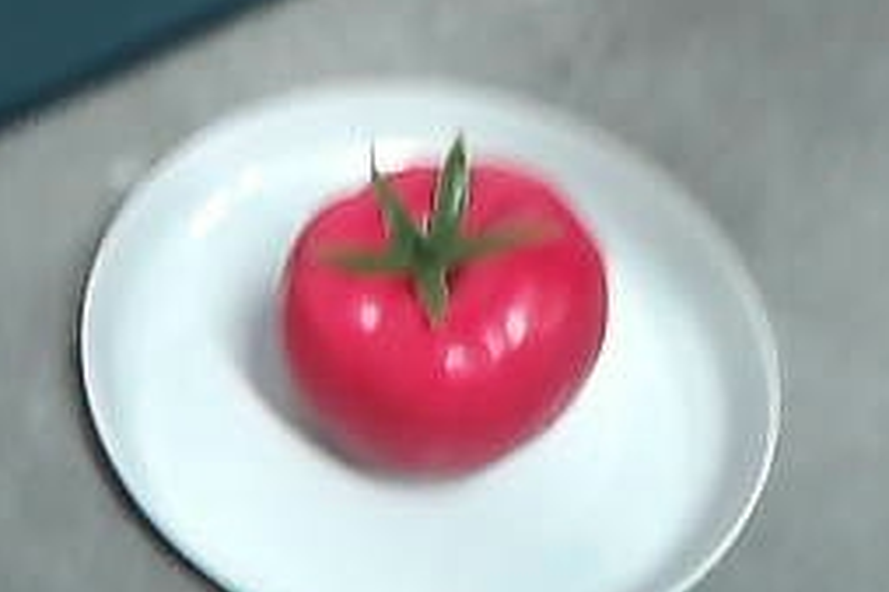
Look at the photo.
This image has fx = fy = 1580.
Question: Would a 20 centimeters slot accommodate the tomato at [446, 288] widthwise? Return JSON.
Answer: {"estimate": true}

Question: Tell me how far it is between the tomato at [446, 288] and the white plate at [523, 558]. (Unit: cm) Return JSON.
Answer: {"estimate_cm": 7.3}

